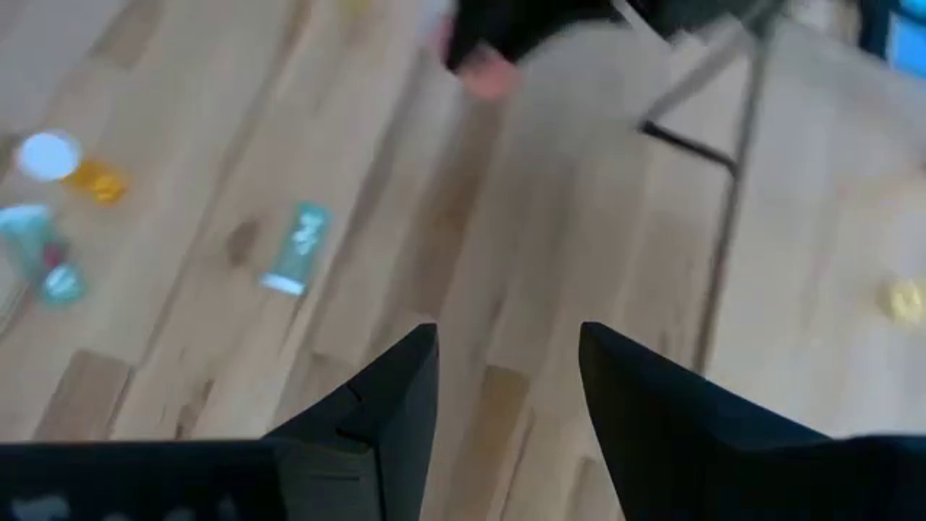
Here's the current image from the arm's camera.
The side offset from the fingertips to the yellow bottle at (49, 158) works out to 10 inches left.
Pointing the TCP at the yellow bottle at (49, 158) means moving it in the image up.
